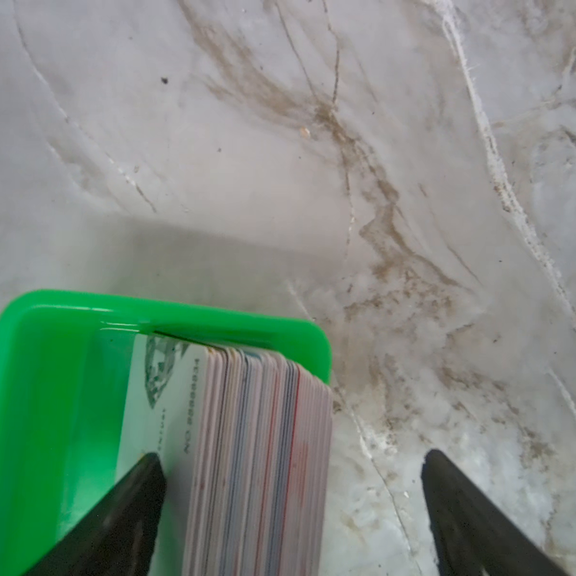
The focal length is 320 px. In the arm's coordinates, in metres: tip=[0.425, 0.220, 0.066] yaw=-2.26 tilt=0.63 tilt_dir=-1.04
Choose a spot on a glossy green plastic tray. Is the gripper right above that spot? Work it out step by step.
Glossy green plastic tray: pixel (47, 442)
Going straight down, the gripper lands at: (270, 422)
Gap right in the picture ≈ -0.085 m
Gap up in the picture ≈ -0.002 m
Picture right, in the arm's axes = (cos(yaw), sin(yaw)) = (cos(-2.26), sin(-2.26)) = (-0.636, -0.772)
Picture up, in the arm's axes = (-sin(yaw), cos(yaw)) = (0.772, -0.636)
Move = gap right × picture right + gap up × picture up = -0.085 × (-0.636, -0.772) + (-0.002) × (0.772, -0.636) = (0.053, 0.067) m
New position = tip + move = (0.425, 0.220) + (0.053, 0.067) = (0.478, 0.287) m
Length of the move = √(0.053² + 0.067²) = 0.085 m
Lined up (within 0.02 m)? 0.085 ≥ 0.02, so no
